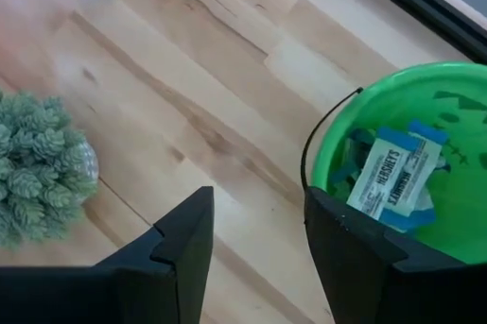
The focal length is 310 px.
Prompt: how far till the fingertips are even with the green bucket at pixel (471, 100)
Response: around 12.0 cm

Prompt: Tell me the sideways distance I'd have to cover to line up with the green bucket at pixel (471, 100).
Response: right 15.4 cm

